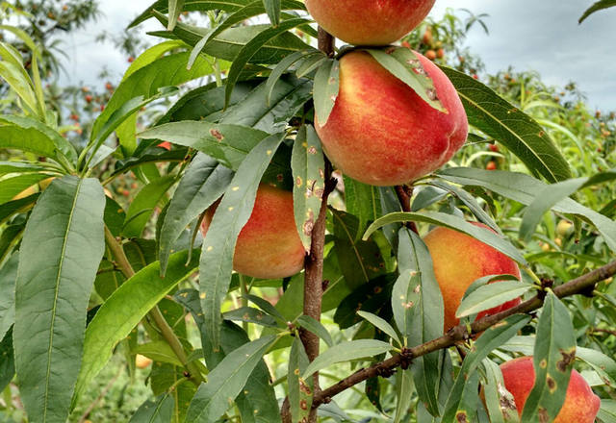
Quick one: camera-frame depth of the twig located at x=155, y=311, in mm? about 501 millimetres
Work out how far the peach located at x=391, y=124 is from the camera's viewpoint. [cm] about 39.5 centimetres
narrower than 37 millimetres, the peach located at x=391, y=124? no
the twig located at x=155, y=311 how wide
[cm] about 0.6 centimetres
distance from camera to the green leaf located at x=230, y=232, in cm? about 39.0 centimetres
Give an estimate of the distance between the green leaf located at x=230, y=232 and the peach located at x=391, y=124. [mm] about 88 millimetres
